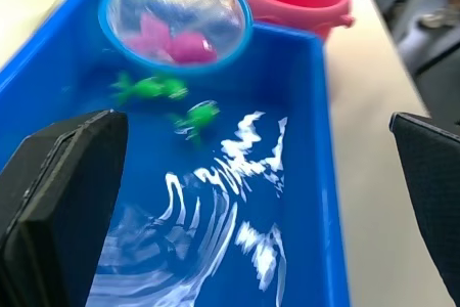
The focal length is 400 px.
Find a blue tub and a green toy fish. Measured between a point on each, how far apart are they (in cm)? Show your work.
Blue tub: pixel (223, 251), depth: about 22.5 cm
Green toy fish: pixel (200, 117), depth: about 28.3 cm
Gap across the image: about 7.6 cm
Depth gap = 28.3 - 22.5 = 5.8 cm
Total distance = sqrt(gap across the image^2 + depth gap^2) = sqrt(7.6^2 + 5.8^2) = 9.6 cm
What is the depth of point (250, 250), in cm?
22.7
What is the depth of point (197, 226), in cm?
23.3
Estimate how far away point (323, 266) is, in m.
0.170
